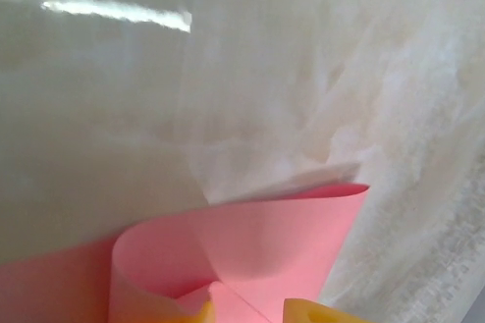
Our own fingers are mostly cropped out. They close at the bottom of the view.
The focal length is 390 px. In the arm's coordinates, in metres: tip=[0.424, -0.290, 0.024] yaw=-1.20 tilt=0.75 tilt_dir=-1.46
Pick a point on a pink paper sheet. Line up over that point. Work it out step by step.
Pink paper sheet: at (246, 256)
Going straight down, the gripper lands at: (234, 302)
Offset right in the image ~ 0.004 m
Offset up in the image ~ 0.013 m
Image right, in the arm's axes = (cos(yaw), sin(yaw)) = (cos(-1.20), sin(-1.20)) = (0.362, -0.932)
Image up, in the arm's axes = (-sin(yaw), cos(yaw)) = (0.932, 0.362)
Move = offset right * image right + offset up * image up = 0.004 * (0.362, -0.932) + 0.013 * (0.932, 0.362) = (0.014, 0.001) m
New position = tip + move = (0.424, -0.290) + (0.014, 0.001) = (0.438, -0.289) m
Length of the move = sqrt(0.014**2 + 0.001**2) = 0.014 m
Lined up to begin with (within 0.02 m)? 0.014 < 0.02, so yes
